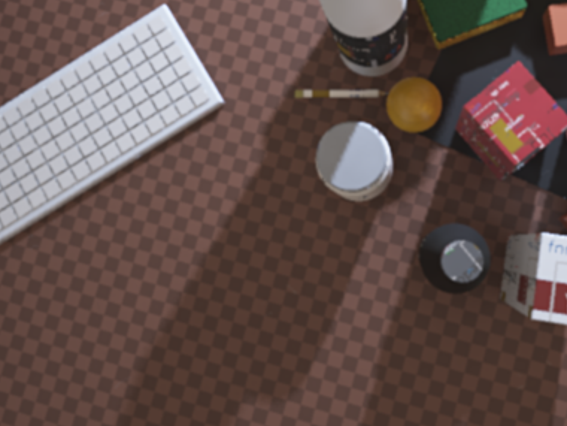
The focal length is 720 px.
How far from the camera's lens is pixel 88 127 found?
2.653ft

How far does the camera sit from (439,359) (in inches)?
29.50

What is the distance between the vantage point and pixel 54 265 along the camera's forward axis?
2.711 feet

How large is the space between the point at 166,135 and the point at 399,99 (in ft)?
0.85

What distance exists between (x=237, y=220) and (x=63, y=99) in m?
0.23

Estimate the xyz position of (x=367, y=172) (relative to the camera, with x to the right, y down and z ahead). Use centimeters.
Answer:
(7.8, -3.7, 66.4)

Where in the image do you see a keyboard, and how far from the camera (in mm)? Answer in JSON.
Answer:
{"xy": [79, 126], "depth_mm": 810}

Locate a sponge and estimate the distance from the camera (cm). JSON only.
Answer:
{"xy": [470, 0], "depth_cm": 72.3}

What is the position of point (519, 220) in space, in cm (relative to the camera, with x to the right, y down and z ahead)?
(24.6, 0.8, 74.0)

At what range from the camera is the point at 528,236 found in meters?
0.61

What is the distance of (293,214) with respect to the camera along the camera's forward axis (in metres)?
0.78

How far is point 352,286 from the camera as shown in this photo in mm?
768

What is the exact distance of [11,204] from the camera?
82.3 centimetres

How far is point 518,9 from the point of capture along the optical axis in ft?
2.34
